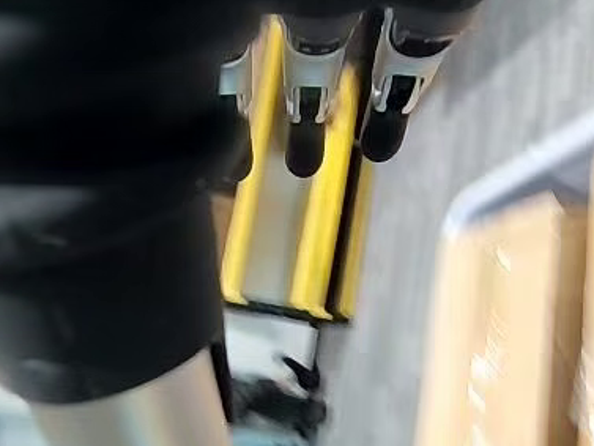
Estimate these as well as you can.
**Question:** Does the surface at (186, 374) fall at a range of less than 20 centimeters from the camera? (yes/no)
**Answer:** Yes.

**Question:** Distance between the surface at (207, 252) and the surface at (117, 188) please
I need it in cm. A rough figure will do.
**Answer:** 3 centimeters.

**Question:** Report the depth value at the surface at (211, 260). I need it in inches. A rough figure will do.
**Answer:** 3 inches.

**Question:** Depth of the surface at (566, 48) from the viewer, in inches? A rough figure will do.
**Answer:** 45 inches.

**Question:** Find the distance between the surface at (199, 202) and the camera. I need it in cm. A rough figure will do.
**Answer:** 7 centimeters.

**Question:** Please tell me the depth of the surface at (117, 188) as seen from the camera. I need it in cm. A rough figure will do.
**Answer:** 6 centimeters.

